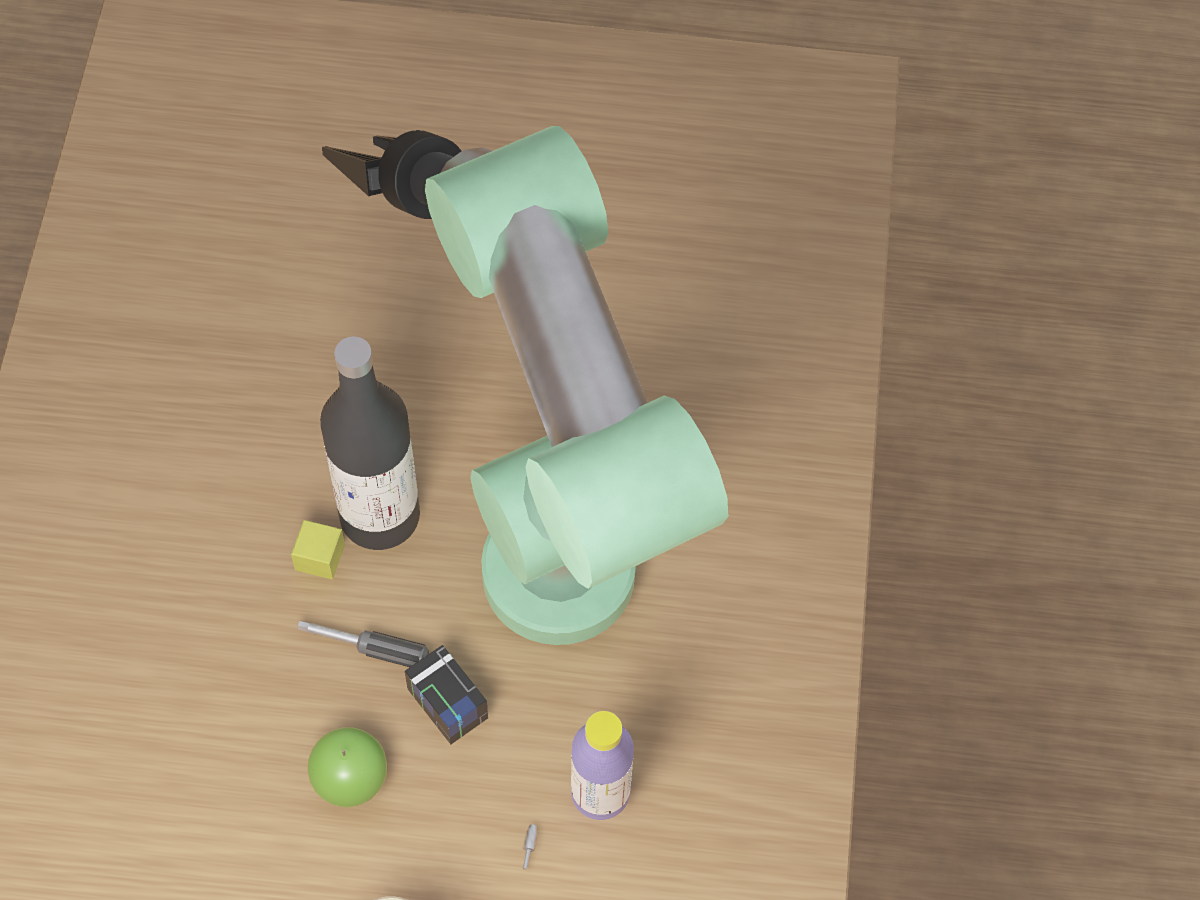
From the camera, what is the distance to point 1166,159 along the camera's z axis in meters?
3.042

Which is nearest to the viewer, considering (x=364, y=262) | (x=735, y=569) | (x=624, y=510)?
(x=624, y=510)

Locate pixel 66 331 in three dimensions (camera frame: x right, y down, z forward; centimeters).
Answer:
(-52.5, -11.7, 213.7)

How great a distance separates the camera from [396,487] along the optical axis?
1937mm

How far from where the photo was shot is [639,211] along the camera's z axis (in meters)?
2.215

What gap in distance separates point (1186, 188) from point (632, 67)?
3.487 feet

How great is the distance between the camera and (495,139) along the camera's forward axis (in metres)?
2.254

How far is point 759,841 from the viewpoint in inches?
75.07

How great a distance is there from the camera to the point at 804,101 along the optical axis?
2.283m

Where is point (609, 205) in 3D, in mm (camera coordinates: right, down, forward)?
(10, -250, 2218)

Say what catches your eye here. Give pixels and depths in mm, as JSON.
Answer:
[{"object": "bottle", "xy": [369, 453], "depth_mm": 1865}]

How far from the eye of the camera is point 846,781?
1934 millimetres

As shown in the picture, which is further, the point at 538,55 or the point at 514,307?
the point at 538,55

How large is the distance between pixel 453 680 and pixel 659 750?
7.69 inches

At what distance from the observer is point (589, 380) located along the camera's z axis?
166.1cm

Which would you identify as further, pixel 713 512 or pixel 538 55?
pixel 538 55

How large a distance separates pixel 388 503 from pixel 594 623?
215 millimetres

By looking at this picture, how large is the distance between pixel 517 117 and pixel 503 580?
54.7 centimetres
